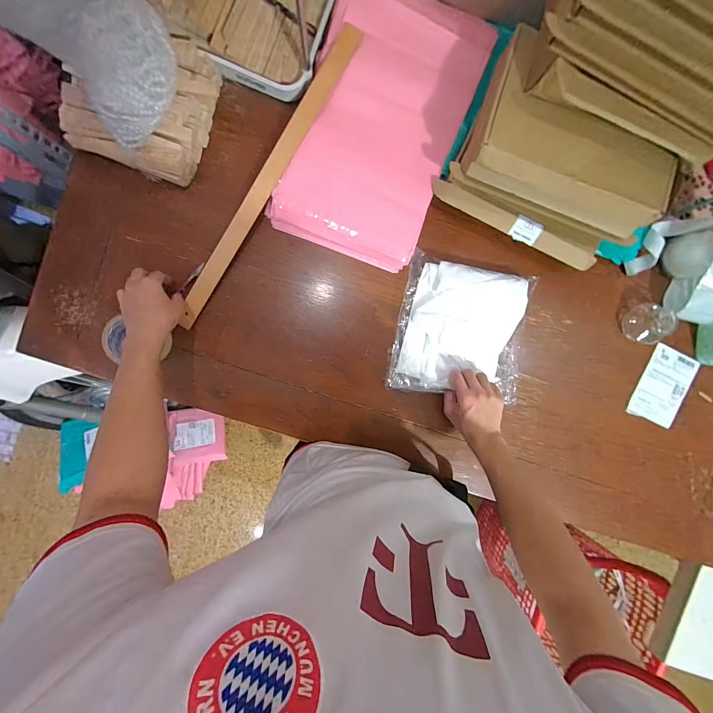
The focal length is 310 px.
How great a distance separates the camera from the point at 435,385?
1.973ft

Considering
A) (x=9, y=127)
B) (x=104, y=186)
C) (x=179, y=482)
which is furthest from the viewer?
(x=179, y=482)

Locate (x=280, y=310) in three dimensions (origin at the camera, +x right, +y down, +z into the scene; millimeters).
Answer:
(-148, -90, 613)

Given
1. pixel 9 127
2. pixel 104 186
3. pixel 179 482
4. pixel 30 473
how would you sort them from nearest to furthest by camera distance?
1. pixel 9 127
2. pixel 104 186
3. pixel 179 482
4. pixel 30 473

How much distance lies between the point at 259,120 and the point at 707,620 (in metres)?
2.184

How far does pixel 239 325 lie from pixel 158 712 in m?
0.529

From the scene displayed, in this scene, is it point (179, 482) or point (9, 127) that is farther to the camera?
point (179, 482)

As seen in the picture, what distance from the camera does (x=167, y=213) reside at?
1.944 ft

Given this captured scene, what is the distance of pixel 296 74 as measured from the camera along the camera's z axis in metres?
0.568

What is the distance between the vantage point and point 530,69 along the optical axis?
0.467 m

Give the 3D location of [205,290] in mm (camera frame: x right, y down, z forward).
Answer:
(-283, -124, 589)

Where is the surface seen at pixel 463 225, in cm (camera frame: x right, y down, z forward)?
(20.4, -25.0, 60.0)

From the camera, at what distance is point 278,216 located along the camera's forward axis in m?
0.586

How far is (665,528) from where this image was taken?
0.678m

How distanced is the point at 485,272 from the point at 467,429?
294 millimetres

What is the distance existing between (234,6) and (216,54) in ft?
0.280

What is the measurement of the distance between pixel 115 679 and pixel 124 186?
0.715 metres

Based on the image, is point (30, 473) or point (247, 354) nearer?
point (247, 354)

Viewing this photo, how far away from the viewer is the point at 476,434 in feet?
1.759

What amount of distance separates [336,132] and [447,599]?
2.209ft

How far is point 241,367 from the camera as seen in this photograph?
0.615 metres

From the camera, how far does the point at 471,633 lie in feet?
0.766

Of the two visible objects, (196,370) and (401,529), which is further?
(196,370)
